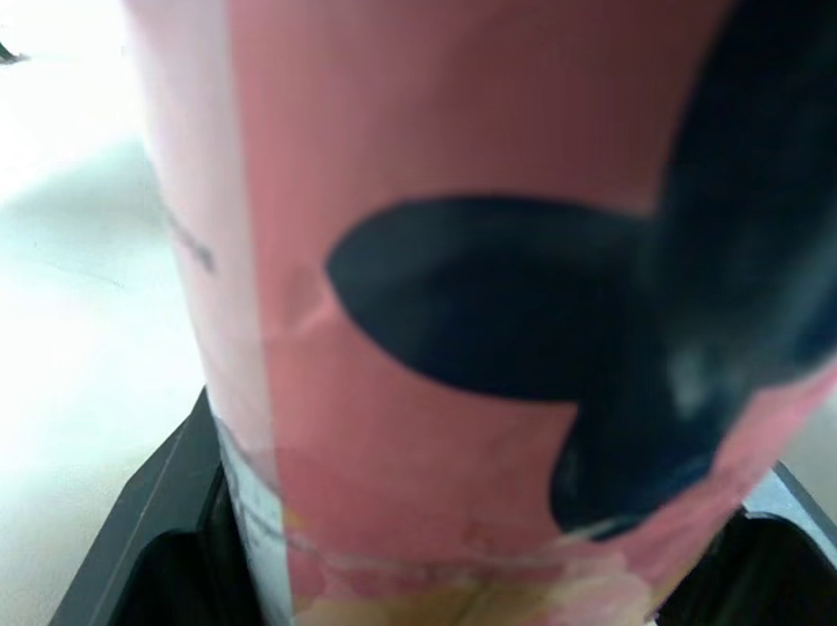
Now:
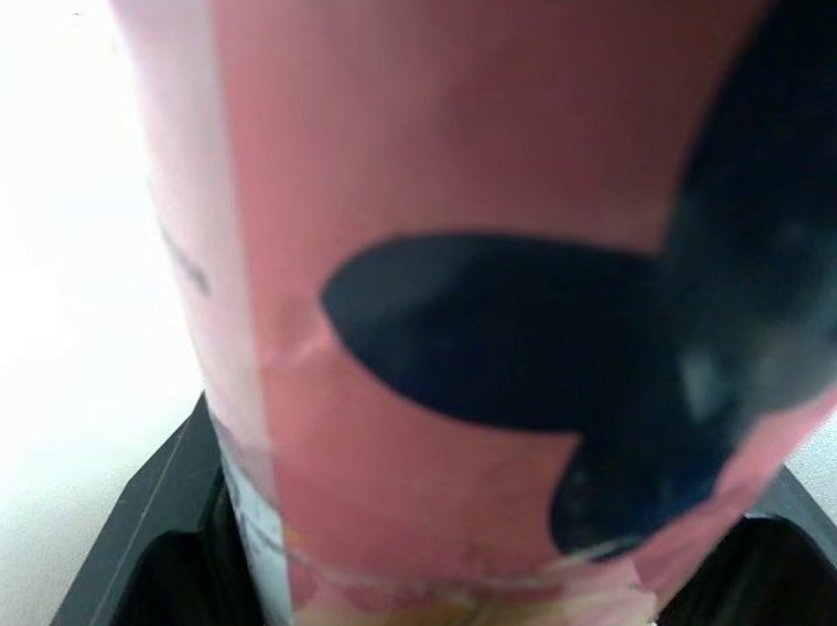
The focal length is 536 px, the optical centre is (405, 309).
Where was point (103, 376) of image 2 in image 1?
[118, 374]
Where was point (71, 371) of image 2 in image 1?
[88, 369]
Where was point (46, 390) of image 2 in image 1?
[64, 385]
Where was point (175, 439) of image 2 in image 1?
on the gripper
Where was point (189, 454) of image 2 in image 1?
on the gripper
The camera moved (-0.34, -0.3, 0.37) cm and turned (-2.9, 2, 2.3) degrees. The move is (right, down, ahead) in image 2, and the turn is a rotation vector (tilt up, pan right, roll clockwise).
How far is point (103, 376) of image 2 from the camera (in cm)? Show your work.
In image 1: (118, 374)
Lens distortion: small
Corrected for the turn = (118, 374) rotated by (2.9, -2, -2.3) degrees = (97, 360)
Parallax in y = 360 − 376 = -16 px
Pixels from centre = 360 − 309 = 51 px
Depth = (focal length × move down − pixels from centre × move ahead) / parallax = (536 × (-0.3) − 51 × 0.37) / (-16) = (-160.8 − 18.87) / (-16) = -179.67 / (-16) = 11.2 cm
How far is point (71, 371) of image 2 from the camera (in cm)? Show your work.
In image 1: (88, 369)
Lens distortion: small
Corrected for the turn = (88, 369) rotated by (2.9, -2, -2.3) degrees = (66, 356)
Parallax in y = 356 − 371 = -15 px
Pixels from centre = 356 − 309 = 47 px
Depth = (focal length × move down − pixels from centre × move ahead) / parallax = (536 × (-0.3) − 47 × 0.37) / (-15) = (-160.8 − 17.39) / (-15) = -178.19 / (-15) = 11.9 cm
